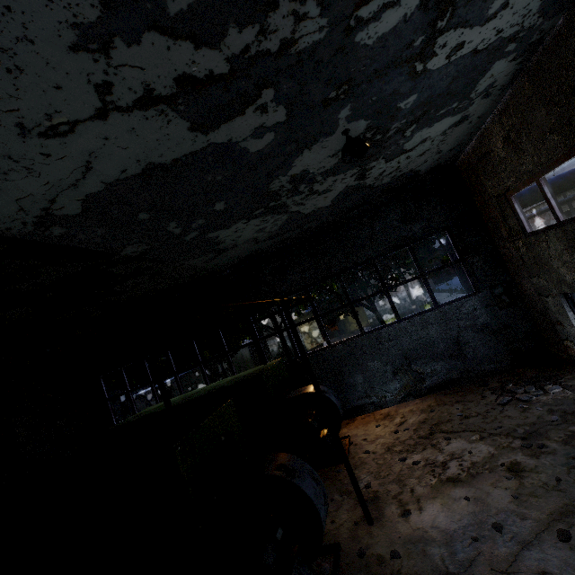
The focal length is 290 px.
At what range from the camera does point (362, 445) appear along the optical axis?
8.30 meters

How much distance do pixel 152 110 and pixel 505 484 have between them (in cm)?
794

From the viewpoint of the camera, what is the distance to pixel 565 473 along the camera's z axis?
4.85 meters

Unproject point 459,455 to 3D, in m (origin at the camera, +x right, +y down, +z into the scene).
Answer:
(3.75, 3.68, 6.27)

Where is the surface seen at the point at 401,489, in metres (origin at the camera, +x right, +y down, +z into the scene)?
(2.37, 4.20, 5.99)

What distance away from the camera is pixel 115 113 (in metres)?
3.16

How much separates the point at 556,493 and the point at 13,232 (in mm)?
9398

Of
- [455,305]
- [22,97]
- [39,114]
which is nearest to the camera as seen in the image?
[22,97]

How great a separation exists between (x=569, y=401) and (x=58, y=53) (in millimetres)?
10474

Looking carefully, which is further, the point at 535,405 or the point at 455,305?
the point at 455,305

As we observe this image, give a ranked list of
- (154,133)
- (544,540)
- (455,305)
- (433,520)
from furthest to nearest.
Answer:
(455,305) → (433,520) → (544,540) → (154,133)

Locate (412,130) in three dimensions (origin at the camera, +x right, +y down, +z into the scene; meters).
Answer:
(2.72, -3.40, 6.24)

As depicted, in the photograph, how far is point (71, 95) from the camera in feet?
9.18

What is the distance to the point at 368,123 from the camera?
5.30 meters

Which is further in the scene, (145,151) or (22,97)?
(145,151)

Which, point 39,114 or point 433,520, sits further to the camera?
point 433,520

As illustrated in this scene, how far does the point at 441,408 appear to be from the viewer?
8586 millimetres

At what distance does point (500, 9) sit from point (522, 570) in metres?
7.41

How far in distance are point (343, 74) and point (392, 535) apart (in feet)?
24.1

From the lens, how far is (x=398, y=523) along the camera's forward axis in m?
5.18

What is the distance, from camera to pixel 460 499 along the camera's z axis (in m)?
5.15

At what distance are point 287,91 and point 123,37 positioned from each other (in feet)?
6.46

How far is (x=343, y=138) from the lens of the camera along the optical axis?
5.47 metres
